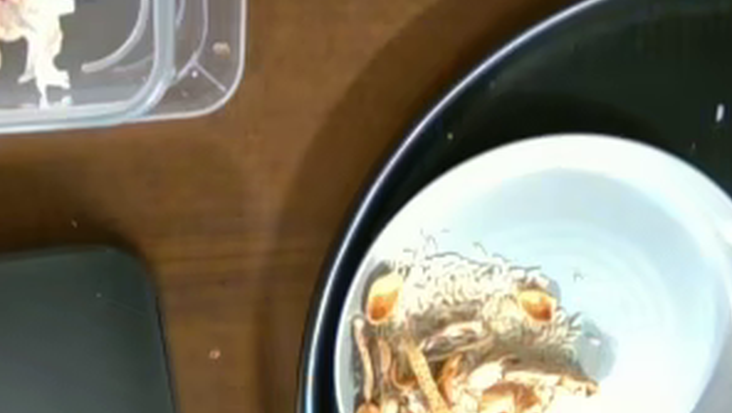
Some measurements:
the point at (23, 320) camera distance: 32.9 centimeters
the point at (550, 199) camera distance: 33.8 centimeters
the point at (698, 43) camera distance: 34.1 centimeters
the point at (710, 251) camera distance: 34.5 centimeters
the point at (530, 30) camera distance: 32.0 centimeters
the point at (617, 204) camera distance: 34.0 centimeters
